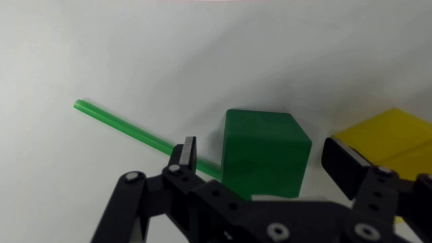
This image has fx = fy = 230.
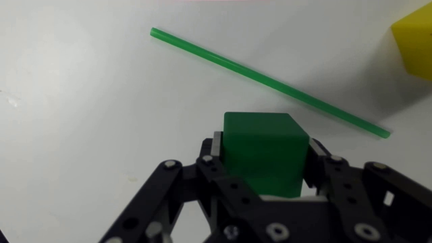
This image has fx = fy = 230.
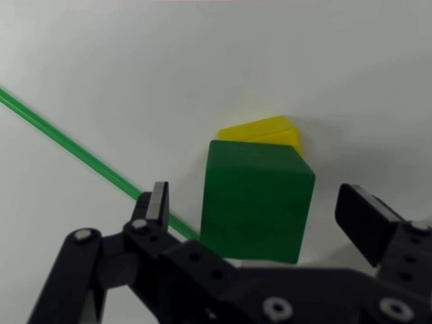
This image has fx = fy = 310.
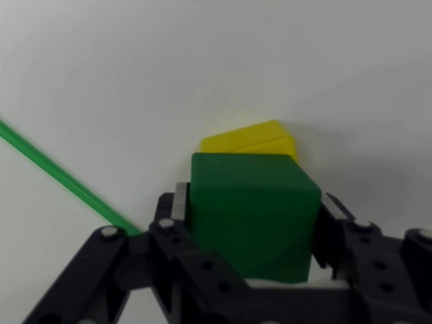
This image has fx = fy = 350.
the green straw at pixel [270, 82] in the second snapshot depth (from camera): 22.2 centimeters
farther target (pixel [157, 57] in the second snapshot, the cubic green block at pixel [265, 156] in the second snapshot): pixel [157, 57] in the second snapshot
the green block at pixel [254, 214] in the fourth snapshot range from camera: 15.0 centimeters
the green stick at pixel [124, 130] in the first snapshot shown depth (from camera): 18.6 centimeters
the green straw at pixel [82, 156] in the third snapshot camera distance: 24.1 centimeters
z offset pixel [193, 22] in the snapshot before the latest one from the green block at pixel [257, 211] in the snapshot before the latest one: 5.8 centimeters
